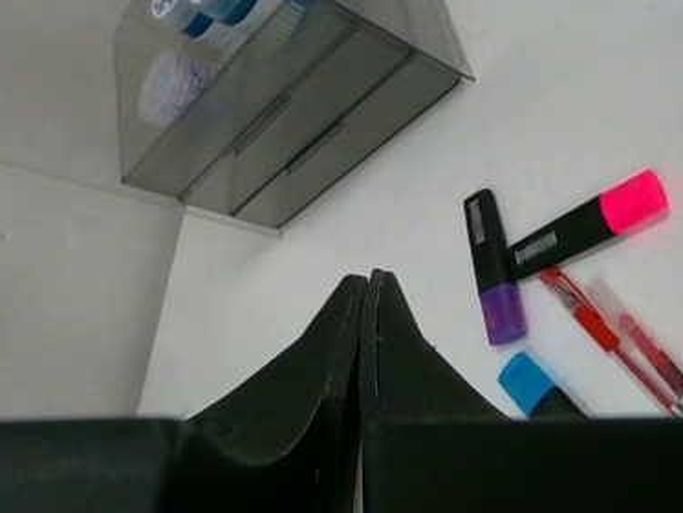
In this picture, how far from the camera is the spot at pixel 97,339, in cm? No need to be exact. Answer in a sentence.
From where the picture was taken, the spot at pixel 97,339 is about 83 cm away.
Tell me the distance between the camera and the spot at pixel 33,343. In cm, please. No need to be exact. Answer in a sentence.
The range from the camera to the spot at pixel 33,343 is 79 cm.
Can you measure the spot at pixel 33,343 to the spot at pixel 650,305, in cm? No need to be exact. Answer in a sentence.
In the real scene, the spot at pixel 33,343 and the spot at pixel 650,305 are separated by 64 cm, point to point.
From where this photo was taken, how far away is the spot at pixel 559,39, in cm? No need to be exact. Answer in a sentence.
The image puts the spot at pixel 559,39 at a depth of 47 cm.
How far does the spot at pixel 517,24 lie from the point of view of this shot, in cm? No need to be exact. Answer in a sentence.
The camera's distance to the spot at pixel 517,24 comes out to 51 cm.
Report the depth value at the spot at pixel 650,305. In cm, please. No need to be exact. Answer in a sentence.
In camera coordinates, the spot at pixel 650,305 has a depth of 38 cm.
